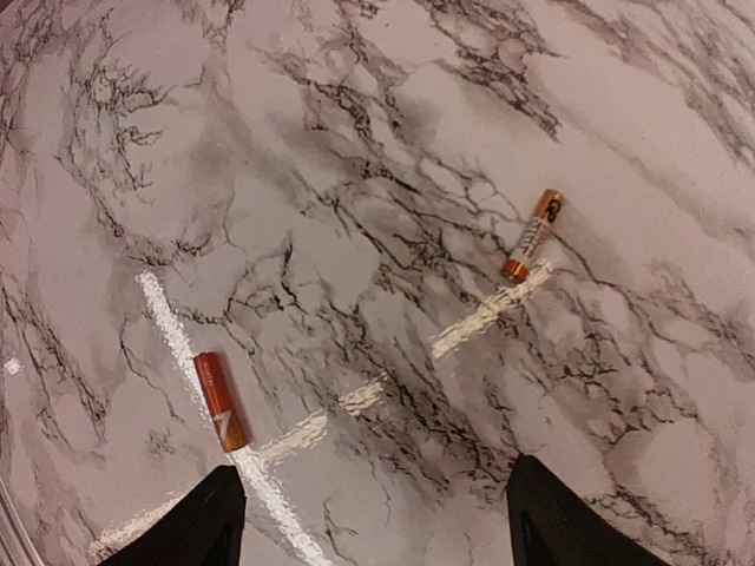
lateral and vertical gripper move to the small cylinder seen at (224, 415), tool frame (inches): left 2.5, then down 1.3
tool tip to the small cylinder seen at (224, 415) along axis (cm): 5.5
